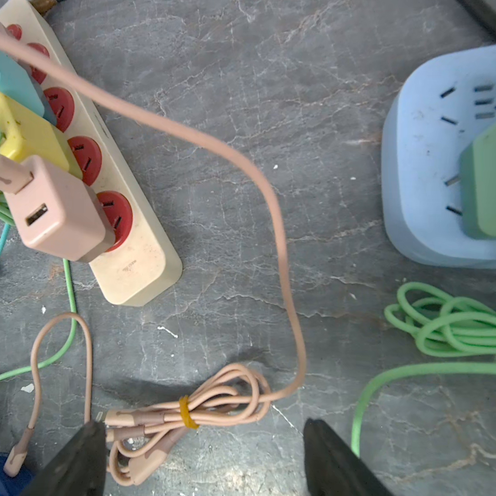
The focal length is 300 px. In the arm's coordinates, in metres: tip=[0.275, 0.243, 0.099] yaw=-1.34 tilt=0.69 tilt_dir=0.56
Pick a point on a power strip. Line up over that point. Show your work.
Power strip: pixel (138, 269)
Spot straight below the gripper: (243, 384)
Gap right in the image ≈ -0.057 m
Gap up in the image ≈ 0.062 m
Image right, in the arm's axes = (cos(yaw), sin(yaw)) = (cos(-1.34), sin(-1.34)) = (0.229, -0.973)
Image up, in the arm's axes = (-sin(yaw), cos(yaw)) = (0.973, 0.229)
Move = gap right * image right + gap up * image up = -0.057 * (0.229, -0.973) + 0.062 * (0.973, 0.229) = (0.047, 0.070) m
New position = tip + move = (0.275, 0.243) + (0.047, 0.070) = (0.322, 0.313) m
Length of the move = sqrt(0.047^2 + 0.070^2) = 0.084 m
Lined up before moving (within 0.02 m)? 0.084 >= 0.02, so no
